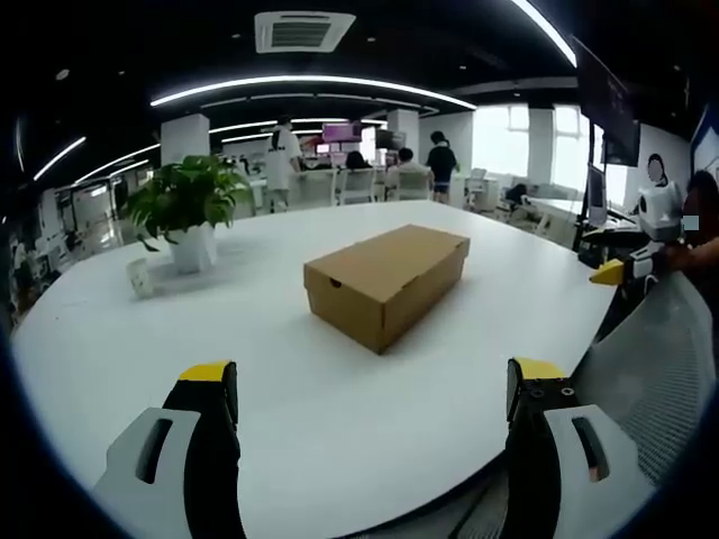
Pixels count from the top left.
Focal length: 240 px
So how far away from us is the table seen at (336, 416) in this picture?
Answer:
Depth: 0.22 m.
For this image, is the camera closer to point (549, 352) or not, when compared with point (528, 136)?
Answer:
yes
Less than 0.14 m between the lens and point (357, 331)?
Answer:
no
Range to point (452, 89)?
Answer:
I'd estimate 4.45 m.
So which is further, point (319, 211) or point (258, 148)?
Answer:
It's point (258, 148).
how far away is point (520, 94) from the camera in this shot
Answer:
That's 3.61 m.
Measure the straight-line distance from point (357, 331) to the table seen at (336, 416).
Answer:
0.13 m
